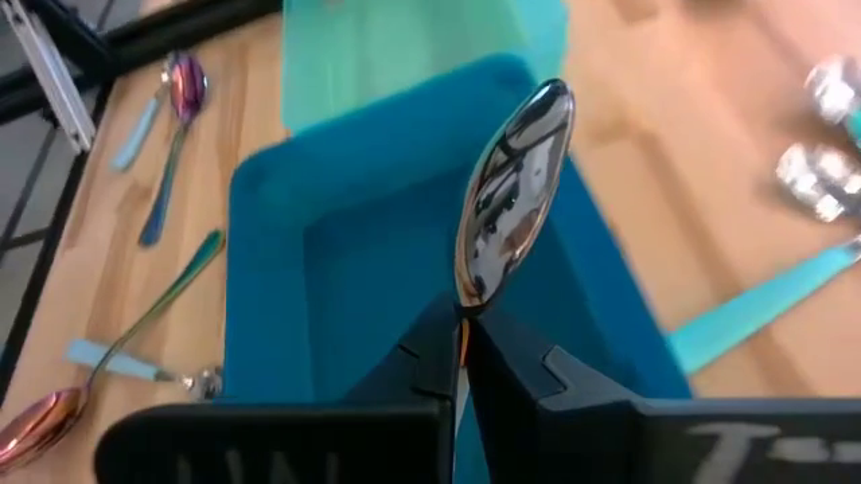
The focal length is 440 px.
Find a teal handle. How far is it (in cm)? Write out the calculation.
Pixel: (760, 304)
Edges: (754, 287), (772, 318)
Size in the image = √((772 − 754)² + (318 − 287)²) = 36 px
Actual size ≈ 1.6 cm
Depth = focal length × actual size / size in the image = 440 × 1.6 / 36 = 19.6 cm
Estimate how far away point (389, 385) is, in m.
0.062
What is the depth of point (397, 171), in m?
0.293
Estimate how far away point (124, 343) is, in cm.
31.5
